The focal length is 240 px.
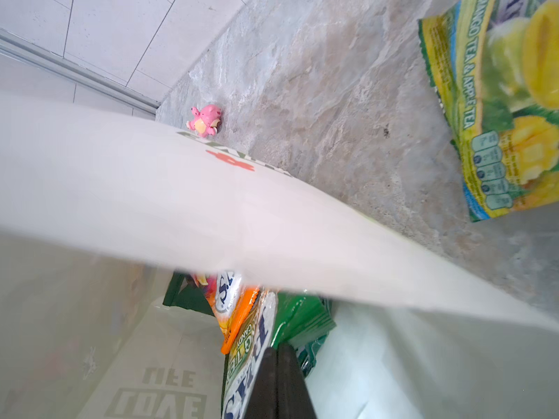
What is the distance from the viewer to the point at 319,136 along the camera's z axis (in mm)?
255

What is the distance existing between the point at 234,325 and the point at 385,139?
0.19m

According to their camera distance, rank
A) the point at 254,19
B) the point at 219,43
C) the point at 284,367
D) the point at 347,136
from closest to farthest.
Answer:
the point at 284,367
the point at 347,136
the point at 254,19
the point at 219,43

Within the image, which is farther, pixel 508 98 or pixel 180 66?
pixel 180 66

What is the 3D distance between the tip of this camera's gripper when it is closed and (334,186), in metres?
0.17

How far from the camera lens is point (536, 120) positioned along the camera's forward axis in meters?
0.12

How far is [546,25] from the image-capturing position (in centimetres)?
11.8

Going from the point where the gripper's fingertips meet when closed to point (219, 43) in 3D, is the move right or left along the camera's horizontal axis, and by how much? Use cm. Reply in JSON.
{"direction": "left", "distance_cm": 11.0}

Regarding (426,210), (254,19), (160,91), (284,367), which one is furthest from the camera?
(160,91)

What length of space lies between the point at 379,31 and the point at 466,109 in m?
0.12

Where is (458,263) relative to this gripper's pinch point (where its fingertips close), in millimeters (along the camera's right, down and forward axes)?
(121, -21, 65)

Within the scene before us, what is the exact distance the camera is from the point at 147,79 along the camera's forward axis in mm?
607

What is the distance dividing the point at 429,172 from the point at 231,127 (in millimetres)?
291

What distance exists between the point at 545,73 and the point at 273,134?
235 millimetres

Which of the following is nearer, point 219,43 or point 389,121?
point 389,121

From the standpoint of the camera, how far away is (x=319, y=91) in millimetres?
262

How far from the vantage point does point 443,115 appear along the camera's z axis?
0.579 ft

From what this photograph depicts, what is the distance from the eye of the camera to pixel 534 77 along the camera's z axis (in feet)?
0.39

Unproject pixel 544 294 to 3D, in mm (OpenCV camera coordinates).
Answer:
(149, 44, 129)

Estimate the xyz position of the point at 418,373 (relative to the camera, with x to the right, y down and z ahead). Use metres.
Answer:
(0.099, 0.109, 0.162)

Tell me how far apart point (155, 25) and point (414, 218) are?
1.832 ft

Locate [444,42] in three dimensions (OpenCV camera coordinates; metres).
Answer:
(0.106, -0.100, 0.156)

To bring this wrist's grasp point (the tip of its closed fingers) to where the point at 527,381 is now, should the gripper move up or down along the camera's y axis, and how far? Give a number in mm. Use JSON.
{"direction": "down", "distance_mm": 35}

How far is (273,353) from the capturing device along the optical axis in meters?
0.08

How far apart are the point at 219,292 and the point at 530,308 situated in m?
0.21

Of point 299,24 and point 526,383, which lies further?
point 299,24

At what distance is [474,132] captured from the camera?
0.460 feet
